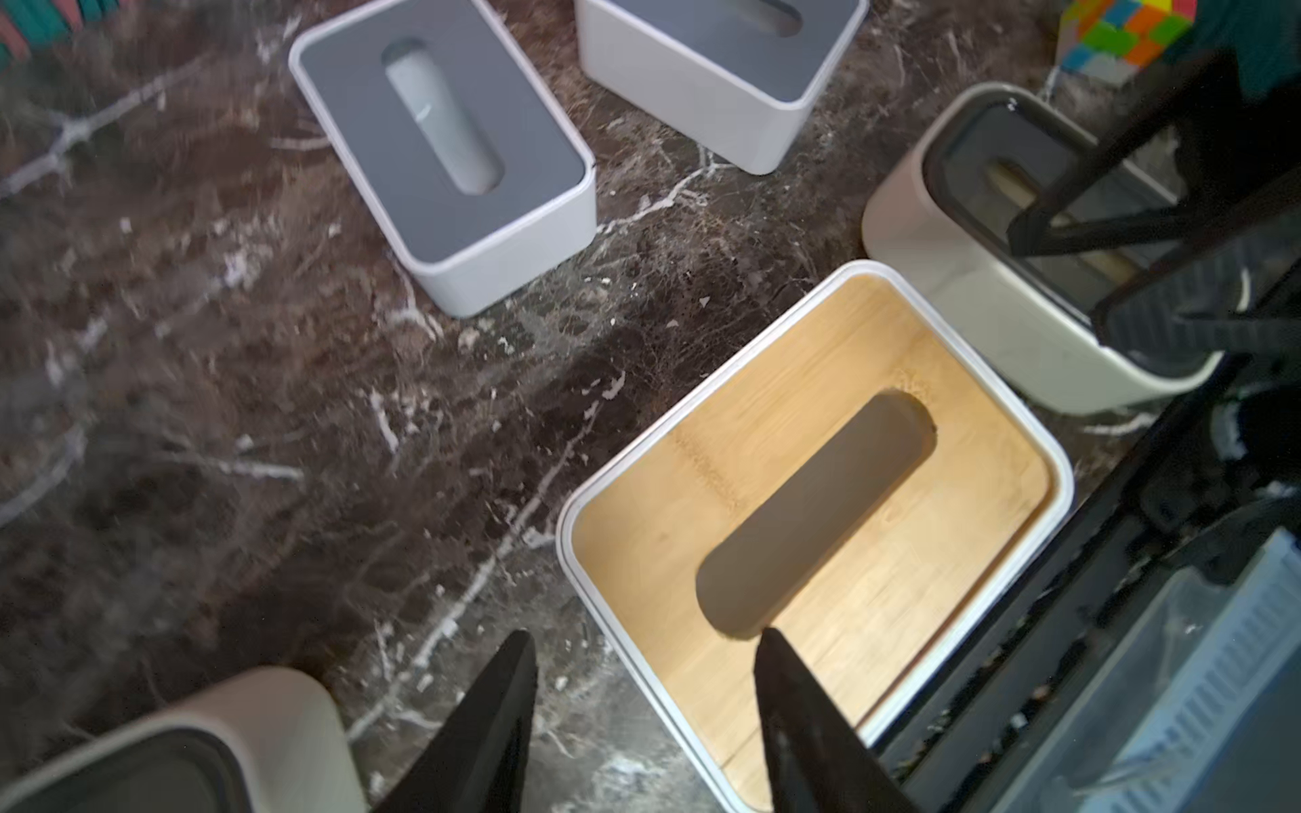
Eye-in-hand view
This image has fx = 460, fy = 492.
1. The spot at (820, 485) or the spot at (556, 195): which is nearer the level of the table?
The spot at (556, 195) is lower.
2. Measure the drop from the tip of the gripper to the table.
I'd estimate 18.5 centimetres.
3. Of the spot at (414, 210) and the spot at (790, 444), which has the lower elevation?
The spot at (414, 210) is lower.
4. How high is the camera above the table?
It's 29.0 centimetres up.
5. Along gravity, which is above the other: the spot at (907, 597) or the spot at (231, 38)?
The spot at (907, 597) is higher.
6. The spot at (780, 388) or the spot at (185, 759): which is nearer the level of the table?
It's the spot at (185, 759).
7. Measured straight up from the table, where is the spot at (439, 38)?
It's 5.6 centimetres up.
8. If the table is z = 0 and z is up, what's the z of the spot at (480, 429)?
It's 0.0 centimetres up.
